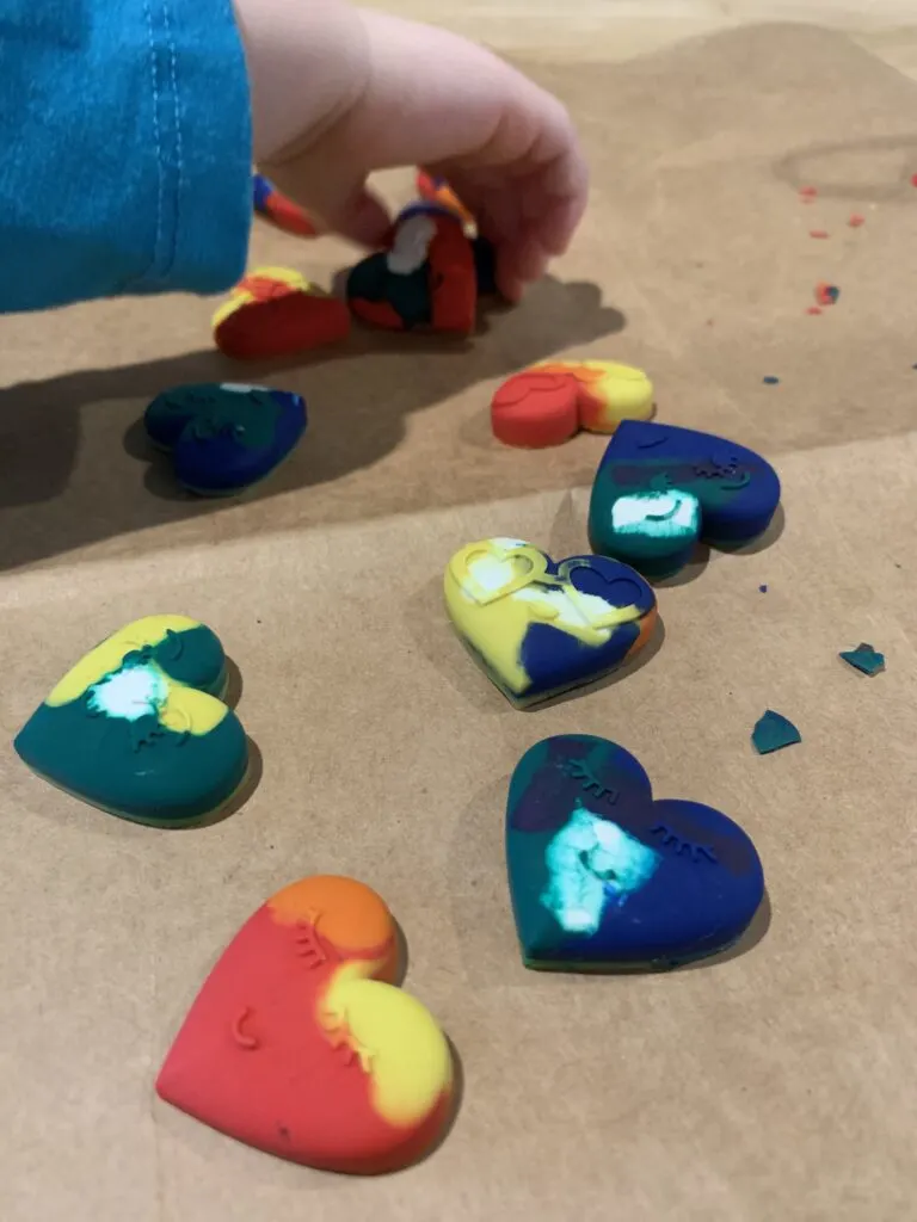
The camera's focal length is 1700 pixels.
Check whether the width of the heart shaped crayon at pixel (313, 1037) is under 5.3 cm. Yep
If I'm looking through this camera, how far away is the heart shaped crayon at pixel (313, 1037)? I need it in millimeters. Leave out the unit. 207
